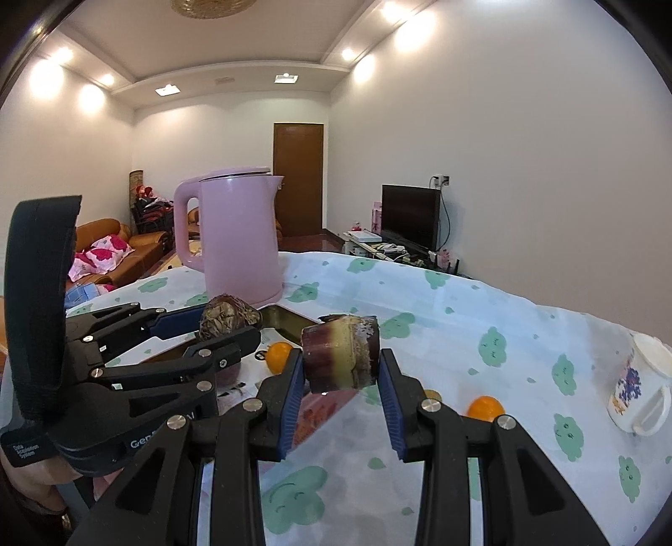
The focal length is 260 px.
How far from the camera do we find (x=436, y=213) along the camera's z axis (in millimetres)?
1615

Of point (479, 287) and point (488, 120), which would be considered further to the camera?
point (488, 120)

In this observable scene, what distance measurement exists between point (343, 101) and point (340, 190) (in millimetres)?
1464

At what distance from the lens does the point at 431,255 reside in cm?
161.3

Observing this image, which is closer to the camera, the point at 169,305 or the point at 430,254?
the point at 169,305

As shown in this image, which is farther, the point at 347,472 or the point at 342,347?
the point at 347,472

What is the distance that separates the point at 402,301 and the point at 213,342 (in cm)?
31.2

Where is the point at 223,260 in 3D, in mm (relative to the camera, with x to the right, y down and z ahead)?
(-181, -46, 373)

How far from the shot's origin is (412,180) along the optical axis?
6.591 ft

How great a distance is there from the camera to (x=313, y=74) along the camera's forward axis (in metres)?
2.896

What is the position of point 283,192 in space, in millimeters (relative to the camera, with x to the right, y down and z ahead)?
(-951, -1648, 4106)

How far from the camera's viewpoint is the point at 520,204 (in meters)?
1.091

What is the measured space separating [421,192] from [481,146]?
58.0 cm

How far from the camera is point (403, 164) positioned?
2078mm

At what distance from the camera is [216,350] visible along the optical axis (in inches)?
5.23

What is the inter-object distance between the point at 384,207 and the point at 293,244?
2.028 m

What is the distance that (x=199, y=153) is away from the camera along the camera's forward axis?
3373 mm
